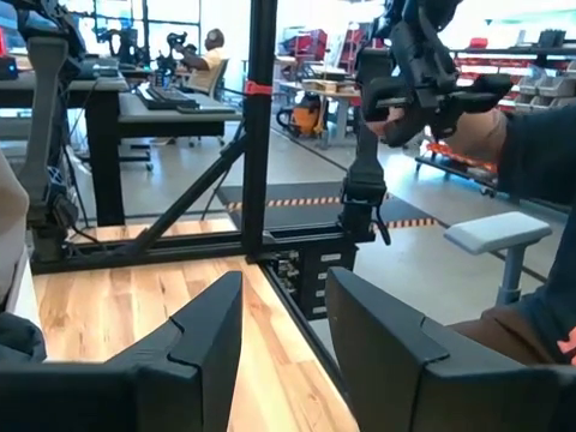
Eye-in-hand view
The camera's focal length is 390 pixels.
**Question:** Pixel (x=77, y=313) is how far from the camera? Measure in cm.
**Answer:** Estimated at 57.7 cm.

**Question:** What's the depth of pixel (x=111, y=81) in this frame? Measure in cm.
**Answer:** Approximately 102.8 cm.

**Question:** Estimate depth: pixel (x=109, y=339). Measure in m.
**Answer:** 0.536 m or so.

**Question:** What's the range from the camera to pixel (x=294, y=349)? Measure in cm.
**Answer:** Around 56.5 cm.

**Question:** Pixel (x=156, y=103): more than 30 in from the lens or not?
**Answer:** Yep.

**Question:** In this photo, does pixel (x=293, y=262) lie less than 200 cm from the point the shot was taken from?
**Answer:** Yep.

